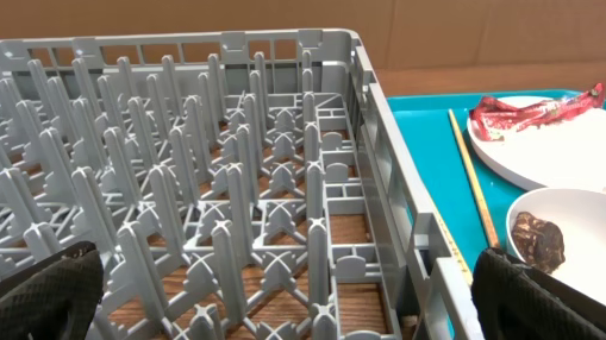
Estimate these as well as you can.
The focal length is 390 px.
With the least rotation, the arm should get the dish rack at (186, 153) off the edge of the image. Should the camera yaw right or left?
1: left 2: right

2

If a tool sits on the left side of the red snack wrapper in the camera's view and pushes it sideways, will the red snack wrapper move away from the gripper?
1: no 2: yes

2

Splitting the photo into two halves along a vertical line through the gripper, is the red snack wrapper missing from the left or right part?
1: left 2: right

1

If the teal tray at (419, 109) were pushed a little toward the right edge of the frame, would it get farther from the centre?
1: no 2: yes

2

Would taping a card over the left half of the image leave the large white plate at (595, 153) mostly uncovered?
1: yes 2: no

1

